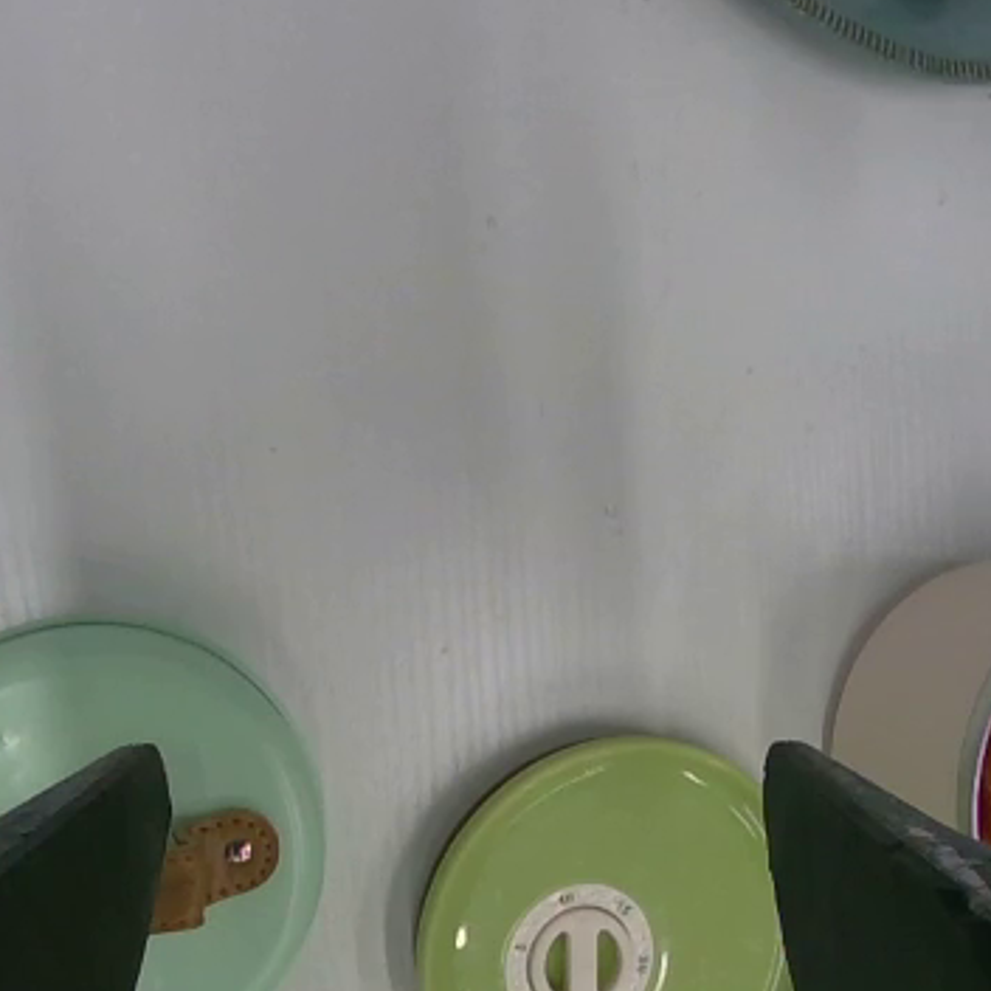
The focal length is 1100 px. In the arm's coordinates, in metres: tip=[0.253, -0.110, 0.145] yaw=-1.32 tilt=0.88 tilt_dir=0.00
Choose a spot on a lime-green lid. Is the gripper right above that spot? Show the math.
Lime-green lid: at (601, 947)
Spot straight below the gripper: (314, 679)
Gap right in the image ≈ 0.075 m
Gap up in the image ≈ -0.074 m
Image right, in the arm's axes = (cos(yaw), sin(yaw)) = (cos(-1.32), sin(-1.32)) = (0.248, -0.969)
Image up, in the arm's axes = (-sin(yaw), cos(yaw)) = (0.969, 0.248)
Move = gap right × image right + gap up × image up = 0.075 × (0.248, -0.969) + (-0.074) × (0.969, 0.248) = (-0.053, -0.091) m
New position = tip + move = (0.253, -0.110) + (-0.053, -0.091) = (0.200, -0.201) m
Length of the move = √((-0.053)² + (-0.091)²) = 0.105 m
Lined up (within 0.02 m)? 0.105 ≥ 0.02, so no
